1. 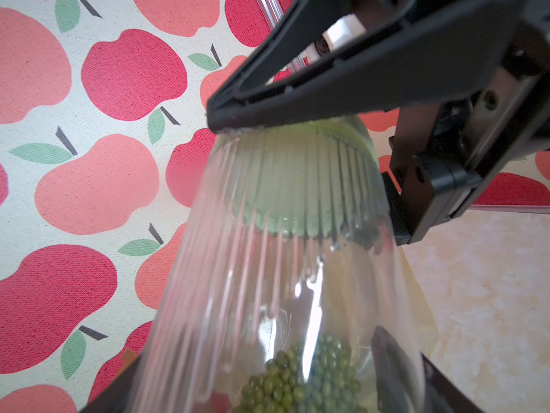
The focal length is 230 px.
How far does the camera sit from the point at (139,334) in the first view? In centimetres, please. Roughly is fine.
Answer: 44 cm.
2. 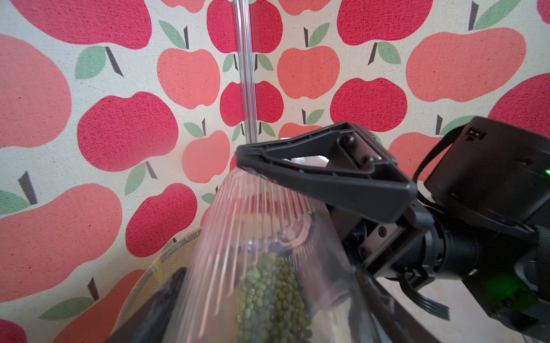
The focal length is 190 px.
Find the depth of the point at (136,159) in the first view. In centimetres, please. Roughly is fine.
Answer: 45 cm.
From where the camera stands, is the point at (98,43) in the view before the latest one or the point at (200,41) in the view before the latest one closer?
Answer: The point at (98,43) in the view before the latest one.
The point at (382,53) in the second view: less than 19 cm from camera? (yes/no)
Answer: No.
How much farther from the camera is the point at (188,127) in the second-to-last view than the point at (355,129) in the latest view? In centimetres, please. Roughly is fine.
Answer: 35 cm.
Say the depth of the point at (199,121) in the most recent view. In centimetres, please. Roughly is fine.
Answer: 53 cm.
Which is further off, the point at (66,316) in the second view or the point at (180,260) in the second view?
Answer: The point at (66,316) in the second view.
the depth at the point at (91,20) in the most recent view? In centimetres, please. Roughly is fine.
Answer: 31 cm.
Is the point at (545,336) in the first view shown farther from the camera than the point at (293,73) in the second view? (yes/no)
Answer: No.
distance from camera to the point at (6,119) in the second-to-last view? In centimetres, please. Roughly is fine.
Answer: 35 cm.
